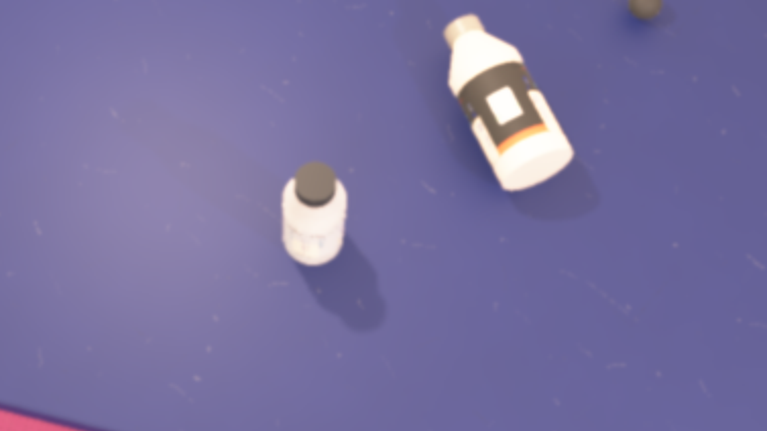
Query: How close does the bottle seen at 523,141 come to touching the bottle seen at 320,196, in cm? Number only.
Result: 12.4
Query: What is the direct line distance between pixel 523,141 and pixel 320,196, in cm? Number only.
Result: 17.3
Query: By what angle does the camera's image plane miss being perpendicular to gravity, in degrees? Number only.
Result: 24
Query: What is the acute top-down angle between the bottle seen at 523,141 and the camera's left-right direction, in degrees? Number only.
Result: 66
